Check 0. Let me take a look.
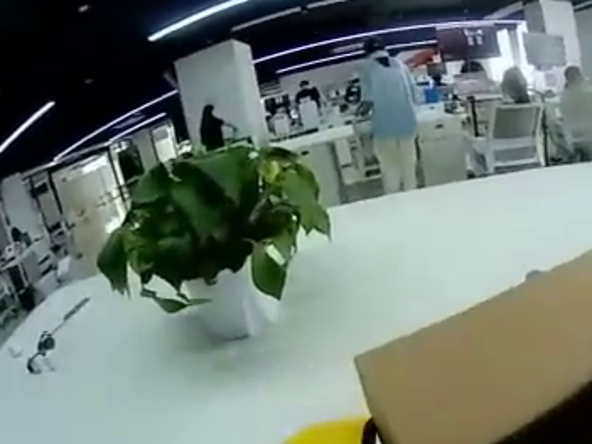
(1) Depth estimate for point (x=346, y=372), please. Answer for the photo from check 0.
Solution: Depth: 416 millimetres.
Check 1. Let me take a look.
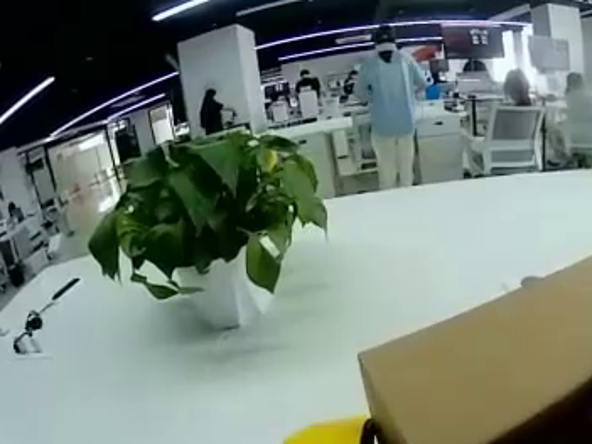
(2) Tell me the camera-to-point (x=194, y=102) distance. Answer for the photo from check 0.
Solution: About 5281 millimetres.
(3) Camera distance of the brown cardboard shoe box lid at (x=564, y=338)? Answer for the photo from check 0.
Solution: 69 millimetres, roughly.
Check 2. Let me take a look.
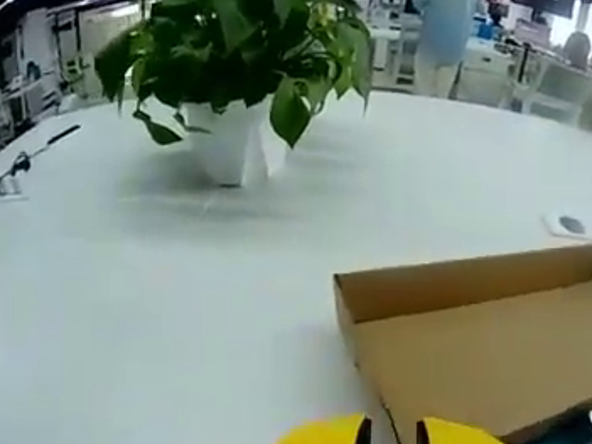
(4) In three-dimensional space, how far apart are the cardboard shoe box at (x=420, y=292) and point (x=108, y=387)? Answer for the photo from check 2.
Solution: About 280 millimetres, straight-line.
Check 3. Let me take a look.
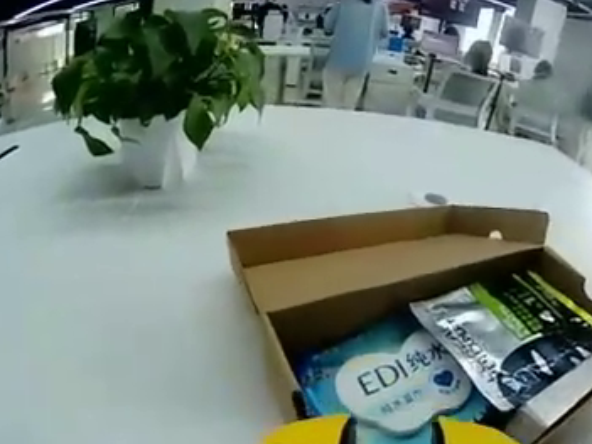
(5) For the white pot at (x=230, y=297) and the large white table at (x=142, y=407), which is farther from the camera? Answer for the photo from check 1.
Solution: The white pot is farther.
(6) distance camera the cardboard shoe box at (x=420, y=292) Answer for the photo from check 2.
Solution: The depth is 268 millimetres.
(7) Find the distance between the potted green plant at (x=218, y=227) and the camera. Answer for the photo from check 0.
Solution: I'd estimate 463 millimetres.
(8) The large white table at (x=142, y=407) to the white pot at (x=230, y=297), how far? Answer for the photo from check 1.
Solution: Looks like 217 millimetres.
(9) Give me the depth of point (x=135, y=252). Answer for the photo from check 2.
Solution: That's 400 millimetres.
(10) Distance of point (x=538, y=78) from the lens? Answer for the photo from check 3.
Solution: Roughly 2458 millimetres.
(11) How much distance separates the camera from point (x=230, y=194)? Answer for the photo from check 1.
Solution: It's 459 millimetres away.
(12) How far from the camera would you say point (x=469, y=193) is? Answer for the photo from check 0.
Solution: Roughly 866 millimetres from the viewpoint.
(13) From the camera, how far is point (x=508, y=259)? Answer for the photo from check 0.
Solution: The camera is 524 millimetres from point (x=508, y=259).
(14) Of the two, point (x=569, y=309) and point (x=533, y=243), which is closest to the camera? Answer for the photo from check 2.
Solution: Point (x=569, y=309) is the nearer one.
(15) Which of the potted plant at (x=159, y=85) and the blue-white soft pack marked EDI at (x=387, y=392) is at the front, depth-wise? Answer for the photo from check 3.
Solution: The blue-white soft pack marked EDI is closest.
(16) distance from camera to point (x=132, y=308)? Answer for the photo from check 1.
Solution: 716 millimetres.
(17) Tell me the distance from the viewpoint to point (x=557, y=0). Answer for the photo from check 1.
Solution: Its depth is about 3535 millimetres.
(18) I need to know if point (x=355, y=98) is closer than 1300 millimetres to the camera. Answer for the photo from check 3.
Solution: no
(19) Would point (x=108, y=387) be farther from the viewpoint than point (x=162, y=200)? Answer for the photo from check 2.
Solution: no
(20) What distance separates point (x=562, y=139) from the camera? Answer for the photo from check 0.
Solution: About 2498 millimetres from the camera.
